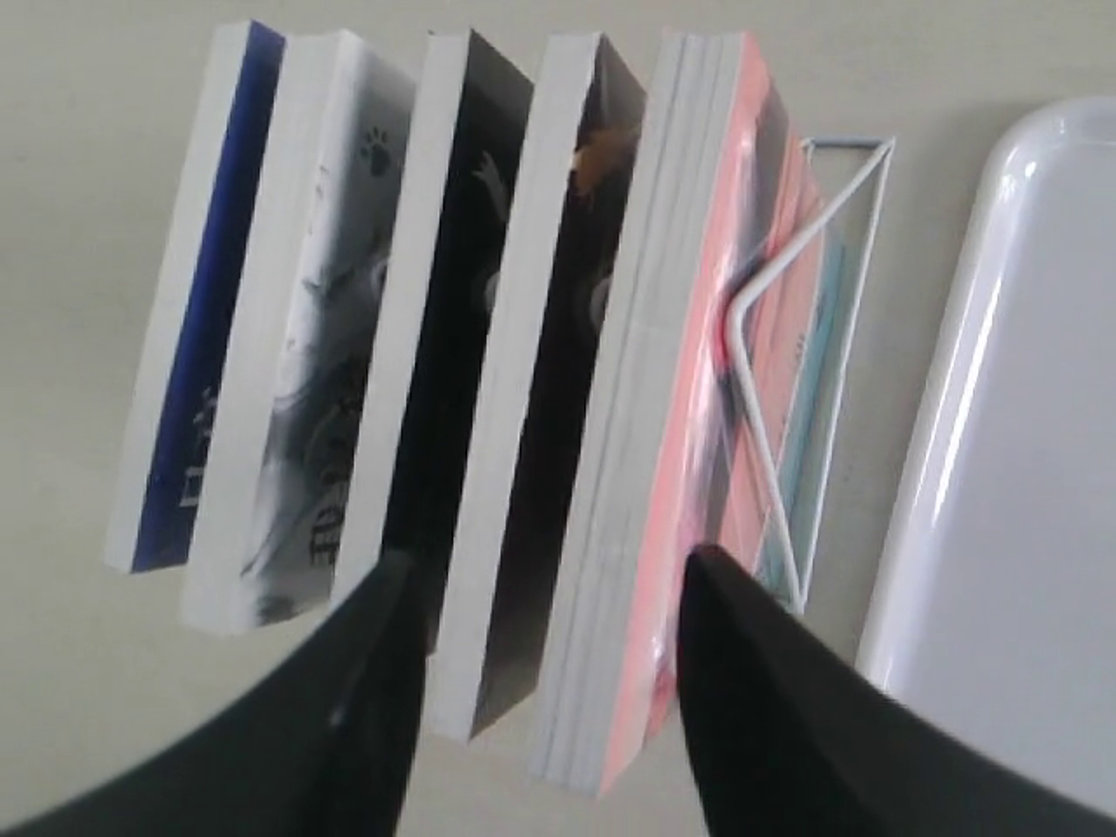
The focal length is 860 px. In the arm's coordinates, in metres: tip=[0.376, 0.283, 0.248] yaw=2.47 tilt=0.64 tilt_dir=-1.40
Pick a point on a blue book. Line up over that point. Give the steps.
Blue book: pixel (190, 330)
Where the gripper would land: (667, 568)
Gap right in the picture ≈ -0.129 m
Gap up in the picture ≈ 0.050 m
Picture right, in the arm's axes = (cos(yaw), sin(yaw)) = (cos(2.47), sin(2.47)) = (-0.783, 0.622)
Picture up, in the arm's axes = (-sin(yaw), cos(yaw)) = (-0.622, -0.783)
Move = gap right · picture right + gap up · picture up = -0.129 · (-0.783, 0.622) + 0.050 · (-0.622, -0.783) = (0.070, -0.119) m
New position = tip + move = (0.376, 0.283) + (0.070, -0.119) = (0.446, 0.164) m
Distance to move = √(0.070² + (-0.119)²) = 0.138 m
Already lined up (within 0.02 m)? 0.138 ≥ 0.02, so no
